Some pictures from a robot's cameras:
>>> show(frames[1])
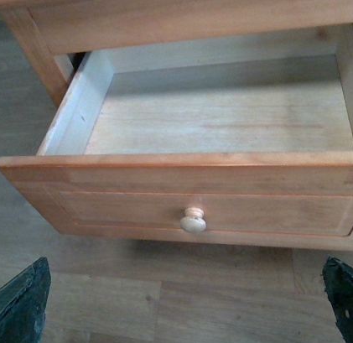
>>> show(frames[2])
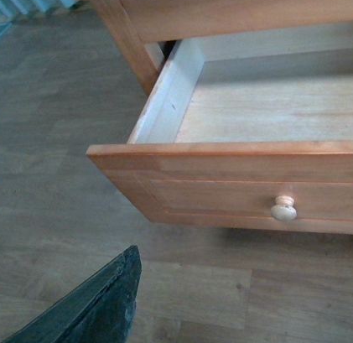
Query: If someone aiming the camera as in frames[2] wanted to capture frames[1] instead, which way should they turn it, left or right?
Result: right
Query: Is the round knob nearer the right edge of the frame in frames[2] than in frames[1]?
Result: yes
